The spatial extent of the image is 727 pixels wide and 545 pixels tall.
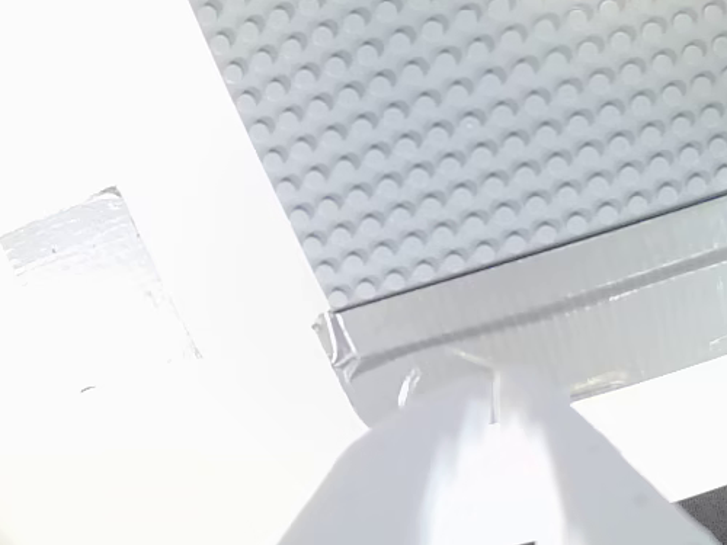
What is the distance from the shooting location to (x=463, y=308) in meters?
0.208

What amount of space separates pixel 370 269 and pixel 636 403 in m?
0.086

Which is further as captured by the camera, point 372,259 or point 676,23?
point 372,259

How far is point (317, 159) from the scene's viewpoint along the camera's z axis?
196 millimetres

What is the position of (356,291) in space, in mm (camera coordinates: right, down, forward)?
(-2, 5, 210)

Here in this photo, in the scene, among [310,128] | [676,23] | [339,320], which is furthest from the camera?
[339,320]

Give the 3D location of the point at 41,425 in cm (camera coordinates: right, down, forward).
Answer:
(-11.6, 5.5, 25.4)

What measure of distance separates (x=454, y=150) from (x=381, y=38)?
3.2cm

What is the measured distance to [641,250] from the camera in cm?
19.3

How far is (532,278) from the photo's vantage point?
7.91 inches

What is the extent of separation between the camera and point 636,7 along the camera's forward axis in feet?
0.537

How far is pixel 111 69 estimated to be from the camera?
0.633 feet

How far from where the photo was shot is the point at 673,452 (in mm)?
222

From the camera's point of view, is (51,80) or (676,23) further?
(51,80)

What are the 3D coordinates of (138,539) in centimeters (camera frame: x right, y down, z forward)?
(-8.7, 10.2, 27.3)

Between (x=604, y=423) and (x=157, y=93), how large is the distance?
0.508 ft

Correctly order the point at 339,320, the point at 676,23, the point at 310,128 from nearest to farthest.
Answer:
the point at 676,23, the point at 310,128, the point at 339,320

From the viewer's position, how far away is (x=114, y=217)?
0.212 meters

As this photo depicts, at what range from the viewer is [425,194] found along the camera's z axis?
19.5 cm

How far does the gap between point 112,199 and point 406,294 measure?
0.280 feet

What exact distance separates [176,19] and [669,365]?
161 mm

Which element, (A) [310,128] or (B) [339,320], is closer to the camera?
(A) [310,128]

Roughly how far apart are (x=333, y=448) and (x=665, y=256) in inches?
4.43
